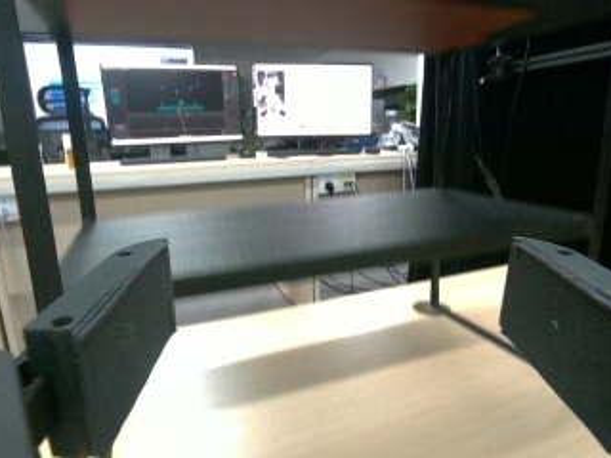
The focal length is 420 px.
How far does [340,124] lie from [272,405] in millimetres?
1637

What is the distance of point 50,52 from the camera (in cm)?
334.9

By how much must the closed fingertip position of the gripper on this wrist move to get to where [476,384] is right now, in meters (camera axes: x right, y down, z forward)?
(0.122, 0.112, 0.205)

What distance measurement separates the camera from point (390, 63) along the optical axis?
16.589 feet

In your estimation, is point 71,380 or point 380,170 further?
point 380,170

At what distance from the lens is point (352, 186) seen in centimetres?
153.0

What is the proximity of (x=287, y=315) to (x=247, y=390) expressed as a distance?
0.436ft

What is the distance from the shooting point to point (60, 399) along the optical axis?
6.3 centimetres

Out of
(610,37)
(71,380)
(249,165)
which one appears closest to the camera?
(71,380)

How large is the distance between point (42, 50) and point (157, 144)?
8.468 ft

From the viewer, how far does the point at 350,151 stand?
5.598 feet

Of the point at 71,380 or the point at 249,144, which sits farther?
the point at 249,144

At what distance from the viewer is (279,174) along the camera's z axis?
1401 millimetres

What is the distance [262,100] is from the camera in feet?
5.554

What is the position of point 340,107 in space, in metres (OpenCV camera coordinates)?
(0.153, -0.528, 1.806)

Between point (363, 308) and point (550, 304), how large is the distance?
382 millimetres

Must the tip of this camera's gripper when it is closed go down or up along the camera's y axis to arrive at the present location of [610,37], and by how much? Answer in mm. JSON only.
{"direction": "up", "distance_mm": 461}

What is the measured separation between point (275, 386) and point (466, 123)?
1153 mm

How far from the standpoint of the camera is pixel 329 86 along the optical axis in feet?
5.817

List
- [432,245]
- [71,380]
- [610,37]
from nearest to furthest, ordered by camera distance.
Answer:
[71,380] → [432,245] → [610,37]

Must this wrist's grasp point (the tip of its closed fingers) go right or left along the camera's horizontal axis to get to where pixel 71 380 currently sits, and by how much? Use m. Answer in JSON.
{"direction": "left", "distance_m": 0.045}

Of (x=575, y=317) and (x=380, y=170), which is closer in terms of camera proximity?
(x=575, y=317)

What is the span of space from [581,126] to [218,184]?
1031 mm

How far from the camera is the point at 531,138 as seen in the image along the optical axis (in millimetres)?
1157

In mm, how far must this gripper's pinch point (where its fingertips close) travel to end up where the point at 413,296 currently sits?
398

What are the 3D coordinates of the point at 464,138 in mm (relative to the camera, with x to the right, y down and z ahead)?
(486, -277, 1264)

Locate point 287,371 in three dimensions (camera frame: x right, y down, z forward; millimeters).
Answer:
(-15, 118, 343)
